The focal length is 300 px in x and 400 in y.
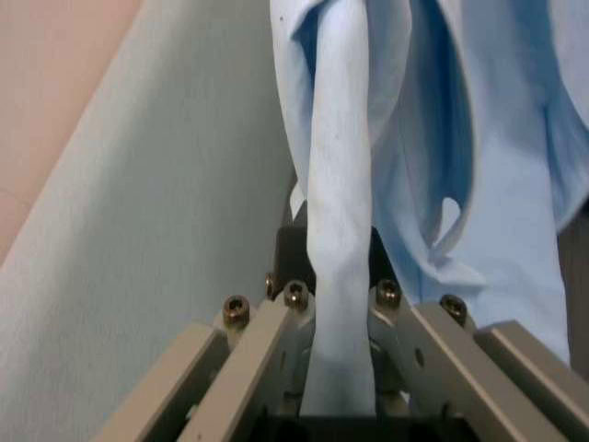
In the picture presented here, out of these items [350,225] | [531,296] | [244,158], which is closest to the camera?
[350,225]

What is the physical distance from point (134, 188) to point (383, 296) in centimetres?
39.7

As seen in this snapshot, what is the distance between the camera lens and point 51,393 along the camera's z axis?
1.046ft

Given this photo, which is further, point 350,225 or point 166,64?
point 166,64

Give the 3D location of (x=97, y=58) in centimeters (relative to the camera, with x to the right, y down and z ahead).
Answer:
(-31.8, -20.3, 48.6)

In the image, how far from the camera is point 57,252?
13.57 inches

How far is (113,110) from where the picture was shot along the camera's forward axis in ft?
1.373

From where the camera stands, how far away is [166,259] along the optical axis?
0.435 m

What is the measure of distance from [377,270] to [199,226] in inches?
16.58

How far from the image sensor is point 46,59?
0.426 m

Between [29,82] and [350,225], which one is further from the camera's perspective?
[29,82]

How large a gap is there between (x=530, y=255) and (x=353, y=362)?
1.151 feet

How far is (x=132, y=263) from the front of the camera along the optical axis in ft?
1.300

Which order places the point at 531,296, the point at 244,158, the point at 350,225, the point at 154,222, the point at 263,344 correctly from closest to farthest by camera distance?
1. the point at 263,344
2. the point at 350,225
3. the point at 531,296
4. the point at 154,222
5. the point at 244,158

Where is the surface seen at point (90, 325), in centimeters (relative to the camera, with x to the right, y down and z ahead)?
(-23.7, 9.0, 35.2)

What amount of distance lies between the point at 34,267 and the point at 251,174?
0.354 metres

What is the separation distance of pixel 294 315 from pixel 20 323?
372mm

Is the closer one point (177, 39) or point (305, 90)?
point (305, 90)

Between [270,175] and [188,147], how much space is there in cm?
20.5

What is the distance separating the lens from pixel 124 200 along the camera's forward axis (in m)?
0.394

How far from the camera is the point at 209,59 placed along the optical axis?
52.5cm

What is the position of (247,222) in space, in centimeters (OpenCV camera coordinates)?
(-8.5, -0.2, 57.7)

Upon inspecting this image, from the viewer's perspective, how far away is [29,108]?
40.9 cm
